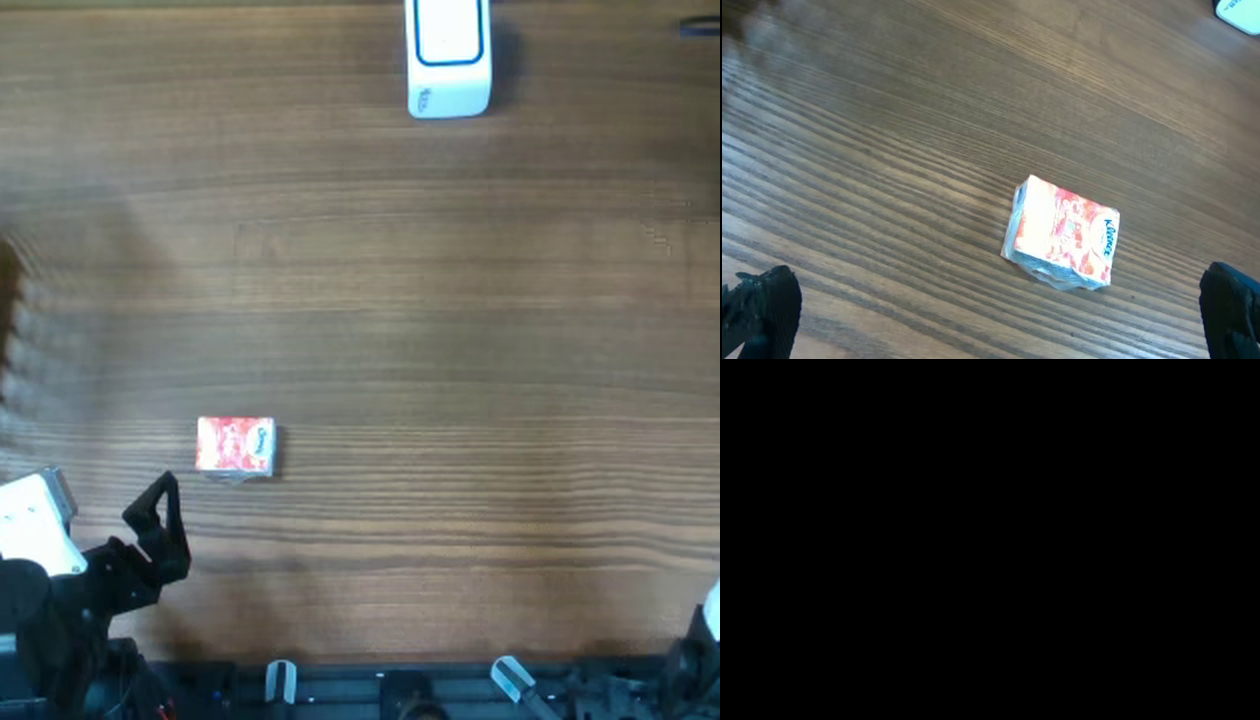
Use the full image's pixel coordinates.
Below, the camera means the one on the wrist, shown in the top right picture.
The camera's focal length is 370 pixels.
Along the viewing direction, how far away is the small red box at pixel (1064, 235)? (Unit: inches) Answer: About 9.4 in
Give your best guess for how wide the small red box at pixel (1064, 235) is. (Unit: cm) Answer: About 7.4 cm
